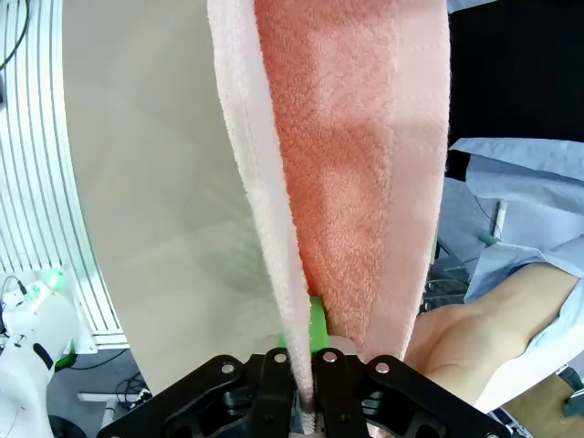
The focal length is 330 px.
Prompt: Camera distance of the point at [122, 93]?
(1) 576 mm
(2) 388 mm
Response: (2) 388 mm

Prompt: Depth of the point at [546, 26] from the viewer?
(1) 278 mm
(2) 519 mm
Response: (1) 278 mm

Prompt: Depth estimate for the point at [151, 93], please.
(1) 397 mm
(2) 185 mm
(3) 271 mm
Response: (1) 397 mm

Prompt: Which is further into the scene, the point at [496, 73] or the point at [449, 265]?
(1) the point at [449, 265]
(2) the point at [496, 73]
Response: (1) the point at [449, 265]

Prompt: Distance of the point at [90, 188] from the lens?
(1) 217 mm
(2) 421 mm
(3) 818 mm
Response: (2) 421 mm

